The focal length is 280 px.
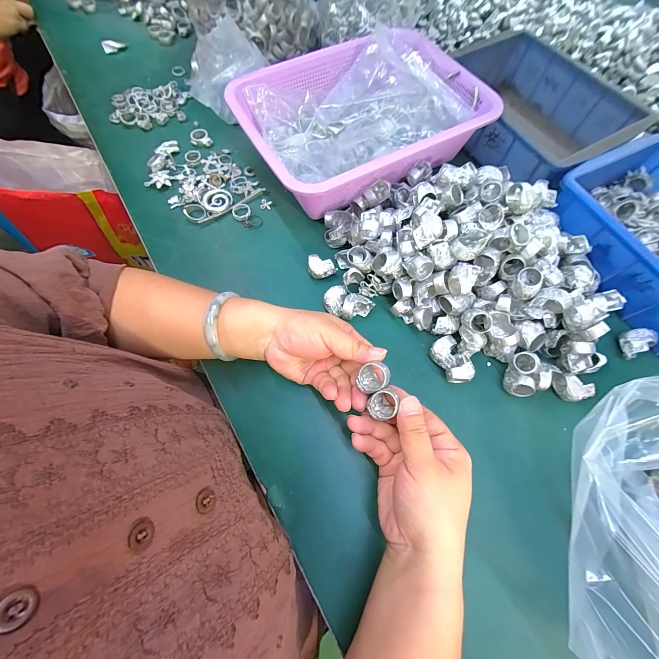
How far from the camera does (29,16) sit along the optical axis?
527mm

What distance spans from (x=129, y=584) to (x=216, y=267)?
0.295m

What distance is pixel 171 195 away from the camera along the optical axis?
392mm

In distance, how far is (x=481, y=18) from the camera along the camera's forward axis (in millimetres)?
541

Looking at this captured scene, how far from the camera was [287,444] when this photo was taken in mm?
279

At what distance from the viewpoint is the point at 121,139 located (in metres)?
0.436

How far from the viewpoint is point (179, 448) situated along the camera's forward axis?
18.1 cm

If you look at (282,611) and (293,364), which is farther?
(293,364)

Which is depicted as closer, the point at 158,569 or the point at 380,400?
the point at 158,569

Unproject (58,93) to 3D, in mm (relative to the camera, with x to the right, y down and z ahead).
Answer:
(-677, -588, 706)

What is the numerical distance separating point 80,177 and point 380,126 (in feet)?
1.895

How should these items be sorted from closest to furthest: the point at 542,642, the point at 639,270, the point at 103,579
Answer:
the point at 103,579 → the point at 542,642 → the point at 639,270

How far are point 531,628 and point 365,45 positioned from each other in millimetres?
668

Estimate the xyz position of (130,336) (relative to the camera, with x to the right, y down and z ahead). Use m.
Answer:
(-0.187, 0.007, 0.266)

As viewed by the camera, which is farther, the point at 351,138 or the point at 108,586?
the point at 351,138

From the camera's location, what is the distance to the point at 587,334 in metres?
0.274

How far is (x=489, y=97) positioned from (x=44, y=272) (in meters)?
0.513

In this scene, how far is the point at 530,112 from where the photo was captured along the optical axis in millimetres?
457

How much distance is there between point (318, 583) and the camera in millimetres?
239

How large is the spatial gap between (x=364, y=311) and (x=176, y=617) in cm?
27.6

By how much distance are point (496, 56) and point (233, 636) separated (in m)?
0.716

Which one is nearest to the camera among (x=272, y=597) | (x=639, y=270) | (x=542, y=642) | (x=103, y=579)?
(x=103, y=579)

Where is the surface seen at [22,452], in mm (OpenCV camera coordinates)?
(-145, 58, 134)
